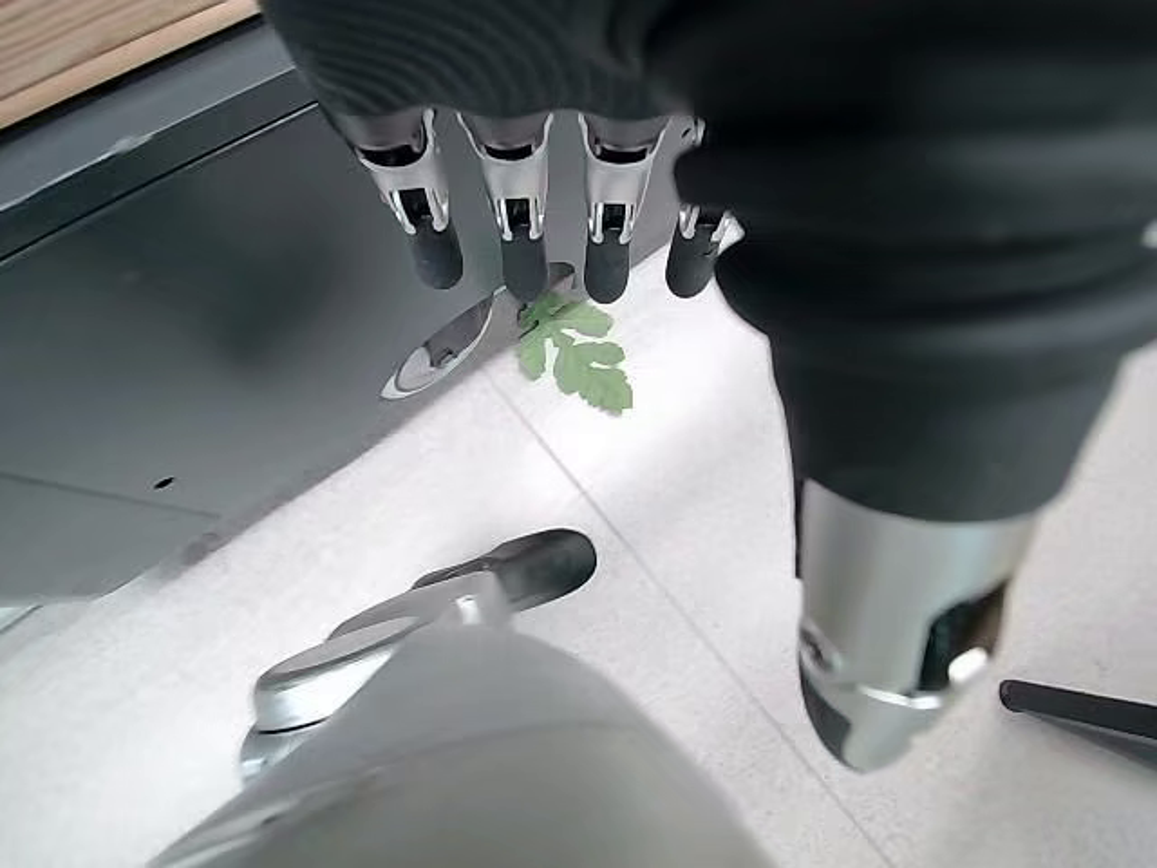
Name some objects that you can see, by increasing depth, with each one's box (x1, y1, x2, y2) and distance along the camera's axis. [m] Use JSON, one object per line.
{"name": "gray metal cabinet", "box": [0, 27, 584, 604], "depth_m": 0.251}
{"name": "green leaf", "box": [578, 367, 633, 416], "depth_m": 0.656}
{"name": "green leaf", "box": [517, 329, 546, 380], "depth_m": 0.658}
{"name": "green leaf", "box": [575, 342, 626, 367], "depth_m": 0.670}
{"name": "green leaf", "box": [519, 291, 569, 331], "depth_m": 0.672}
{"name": "green leaf", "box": [551, 302, 613, 338], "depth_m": 0.685}

